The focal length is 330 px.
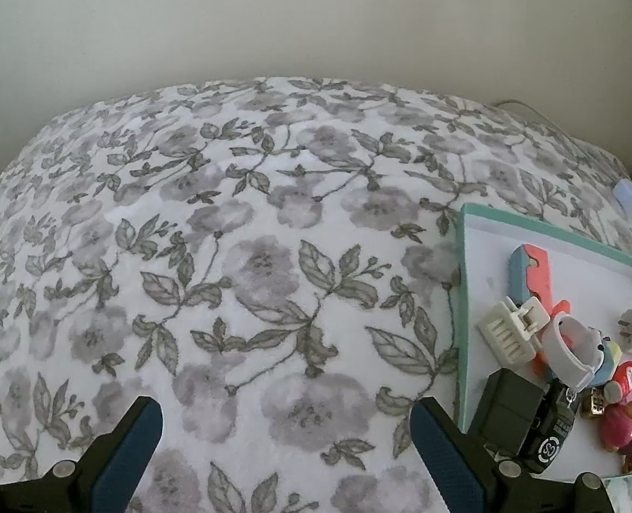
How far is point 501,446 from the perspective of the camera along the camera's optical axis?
16.7 cm

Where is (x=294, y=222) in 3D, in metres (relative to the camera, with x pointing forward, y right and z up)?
(0.315, -0.020, 0.032)

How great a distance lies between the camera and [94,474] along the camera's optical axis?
5.4 centimetres

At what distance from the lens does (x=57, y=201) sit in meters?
0.38

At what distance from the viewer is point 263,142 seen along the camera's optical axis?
0.40m

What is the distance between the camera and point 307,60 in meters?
0.51

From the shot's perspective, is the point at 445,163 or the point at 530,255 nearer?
the point at 530,255

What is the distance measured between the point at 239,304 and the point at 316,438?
0.408ft

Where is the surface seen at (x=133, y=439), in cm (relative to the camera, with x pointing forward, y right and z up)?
(7.4, -5.3, -5.2)

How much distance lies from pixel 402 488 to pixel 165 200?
36.1 cm

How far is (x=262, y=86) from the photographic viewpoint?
1.639 feet

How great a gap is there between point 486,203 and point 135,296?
37.0cm

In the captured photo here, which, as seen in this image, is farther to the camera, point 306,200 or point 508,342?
point 306,200

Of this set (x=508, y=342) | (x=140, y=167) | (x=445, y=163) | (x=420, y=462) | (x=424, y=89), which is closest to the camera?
(x=420, y=462)

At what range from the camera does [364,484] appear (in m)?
0.18

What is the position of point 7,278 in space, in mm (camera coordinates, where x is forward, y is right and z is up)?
(300, -411, -8)

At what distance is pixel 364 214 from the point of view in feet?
1.04

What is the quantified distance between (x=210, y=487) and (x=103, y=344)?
0.16m

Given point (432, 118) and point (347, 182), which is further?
point (432, 118)

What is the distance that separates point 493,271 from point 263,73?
0.50 meters

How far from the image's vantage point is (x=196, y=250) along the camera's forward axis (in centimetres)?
30.1

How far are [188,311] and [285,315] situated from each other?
84 mm

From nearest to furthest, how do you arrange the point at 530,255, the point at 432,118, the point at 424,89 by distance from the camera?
1. the point at 530,255
2. the point at 432,118
3. the point at 424,89
